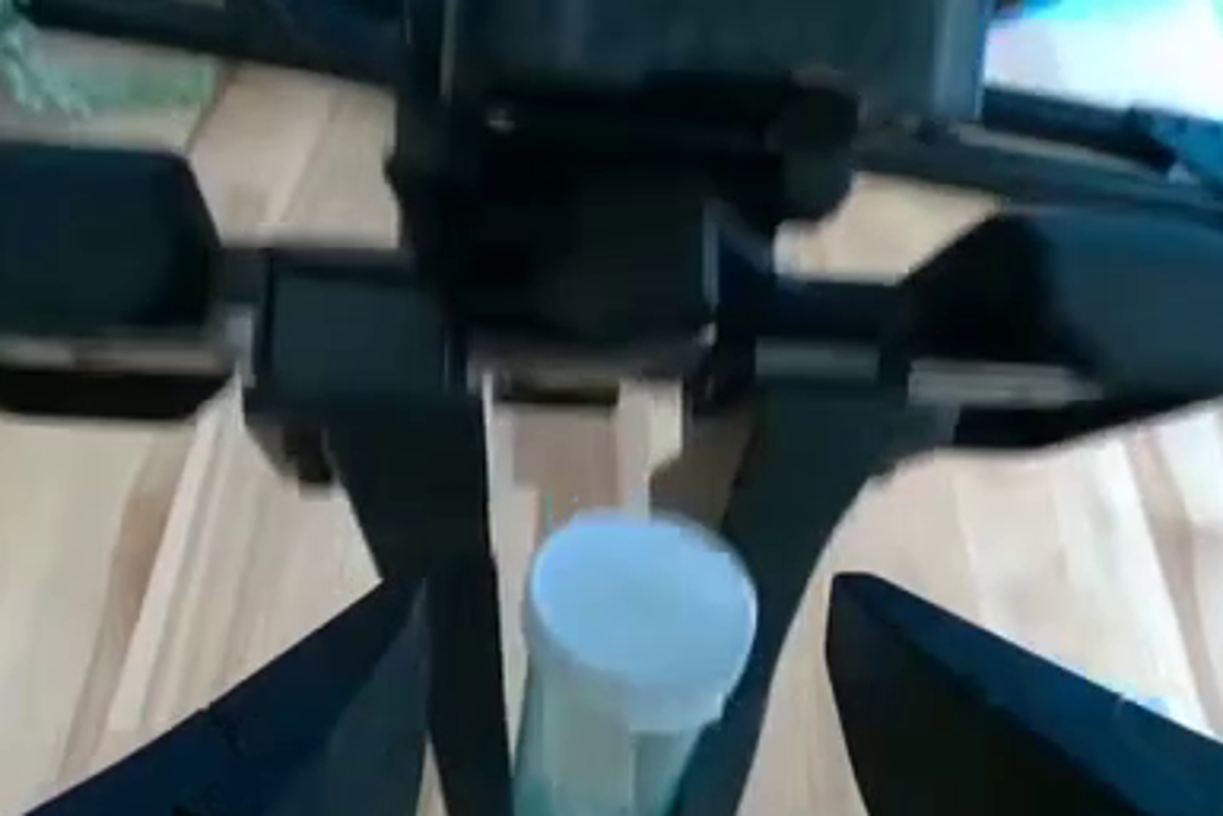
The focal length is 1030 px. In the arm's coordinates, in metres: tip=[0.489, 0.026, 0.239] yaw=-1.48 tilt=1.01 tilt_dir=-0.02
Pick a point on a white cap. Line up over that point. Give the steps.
White cap: at (636, 579)
Going straight down, the gripper lands at: (639, 632)
Gap right in the picture ≈ 0.000 m
Gap up in the picture ≈ 0.006 m
Picture right, in the arm's axes = (cos(yaw), sin(yaw)) = (cos(-1.48), sin(-1.48)) = (0.091, -0.996)
Picture up, in the arm's axes = (-sin(yaw), cos(yaw)) = (0.996, 0.091)
Move = gap right × picture right + gap up × picture up = 0.000 × (0.091, -0.996) + 0.006 × (0.996, 0.091) = (0.006, 0.001) m
New position = tip + move = (0.489, 0.026) + (0.006, 0.001) = (0.495, 0.027) m
Length of the move = √(0.006² + 0.001²) = 0.006 m
Lined up before moving (within 0.02 m)? 0.006 < 0.02, so yes
